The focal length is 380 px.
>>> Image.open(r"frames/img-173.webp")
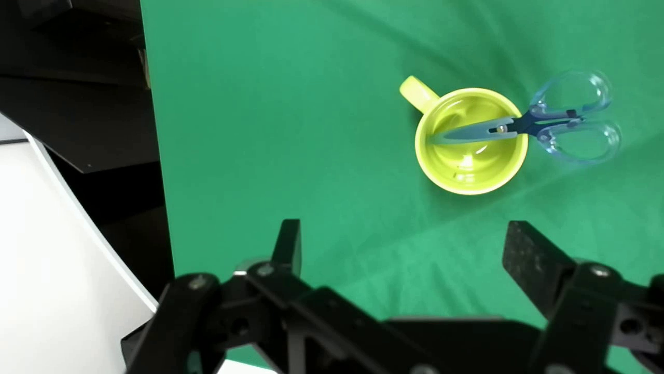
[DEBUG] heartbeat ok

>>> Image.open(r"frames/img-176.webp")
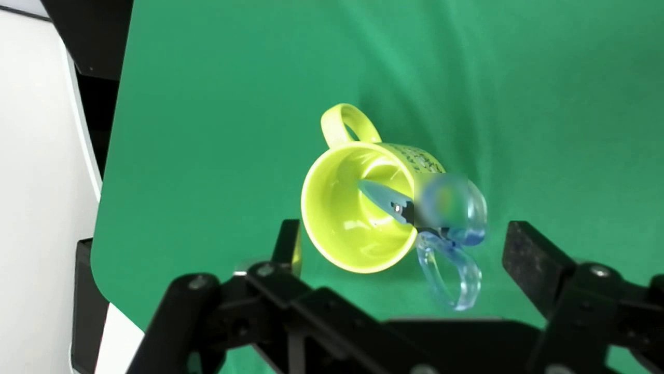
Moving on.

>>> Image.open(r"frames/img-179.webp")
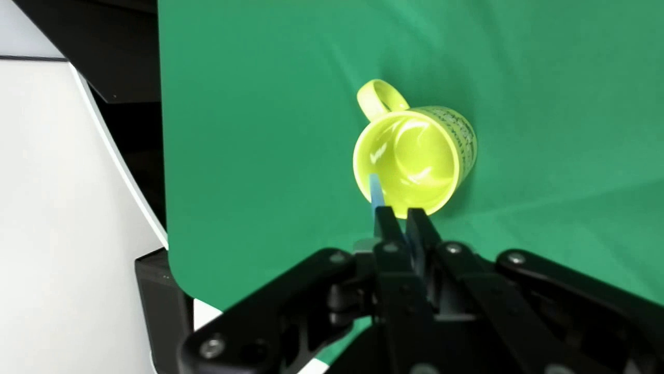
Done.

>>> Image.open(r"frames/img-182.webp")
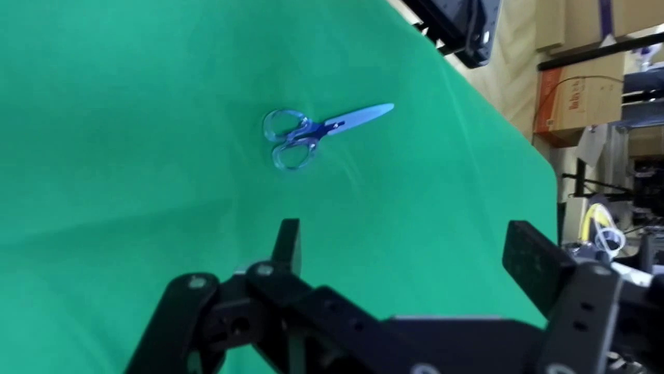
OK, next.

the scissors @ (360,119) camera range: 440 mm
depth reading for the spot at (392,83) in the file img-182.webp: 477 mm
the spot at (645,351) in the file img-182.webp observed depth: 113 mm
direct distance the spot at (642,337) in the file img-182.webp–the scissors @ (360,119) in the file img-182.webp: 355 mm
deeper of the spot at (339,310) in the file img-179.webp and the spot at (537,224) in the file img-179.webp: the spot at (537,224) in the file img-179.webp
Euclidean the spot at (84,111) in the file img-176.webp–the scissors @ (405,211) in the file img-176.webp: 1028 mm
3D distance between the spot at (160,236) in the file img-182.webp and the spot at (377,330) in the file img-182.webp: 266 mm
